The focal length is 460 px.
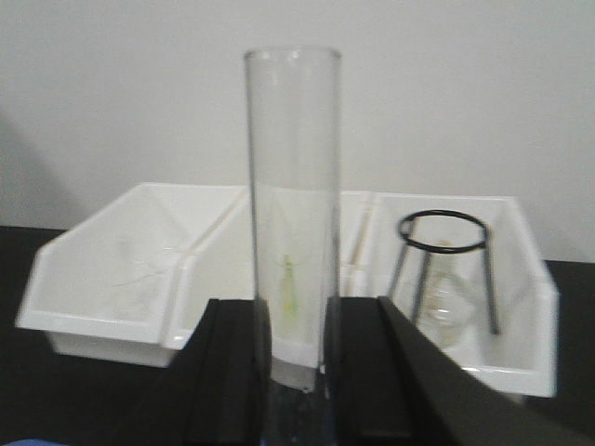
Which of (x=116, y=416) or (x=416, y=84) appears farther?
(x=416, y=84)

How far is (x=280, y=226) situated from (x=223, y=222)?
41.1cm

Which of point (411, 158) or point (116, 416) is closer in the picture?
point (116, 416)

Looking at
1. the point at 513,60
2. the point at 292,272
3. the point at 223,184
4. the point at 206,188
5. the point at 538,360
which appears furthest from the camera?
the point at 223,184

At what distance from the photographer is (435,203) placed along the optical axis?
0.551m

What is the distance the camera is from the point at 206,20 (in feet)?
1.924

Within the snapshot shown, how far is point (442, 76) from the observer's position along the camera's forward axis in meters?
0.539

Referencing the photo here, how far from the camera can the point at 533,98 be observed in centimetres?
52.3

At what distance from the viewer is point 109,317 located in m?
0.523

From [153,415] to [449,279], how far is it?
39.7 centimetres

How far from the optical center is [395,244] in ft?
1.734

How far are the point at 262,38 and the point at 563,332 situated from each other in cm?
47.7

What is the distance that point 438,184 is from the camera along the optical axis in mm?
590

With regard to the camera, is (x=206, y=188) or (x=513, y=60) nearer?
(x=513, y=60)

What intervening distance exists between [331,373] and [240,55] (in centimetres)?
55.3

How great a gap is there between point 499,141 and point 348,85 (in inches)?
7.53

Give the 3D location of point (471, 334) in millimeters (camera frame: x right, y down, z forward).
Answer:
(167, 121, 445)

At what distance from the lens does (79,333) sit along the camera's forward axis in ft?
1.459

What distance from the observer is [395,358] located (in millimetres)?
87

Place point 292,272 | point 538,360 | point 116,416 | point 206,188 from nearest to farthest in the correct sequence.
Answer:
point 292,272 → point 538,360 → point 116,416 → point 206,188

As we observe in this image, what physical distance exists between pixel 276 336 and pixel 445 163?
514 mm

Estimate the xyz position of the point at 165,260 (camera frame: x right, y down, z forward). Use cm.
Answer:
(-17.5, 6.9, 61.9)

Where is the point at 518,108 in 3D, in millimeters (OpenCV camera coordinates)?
(251, -114, 531)
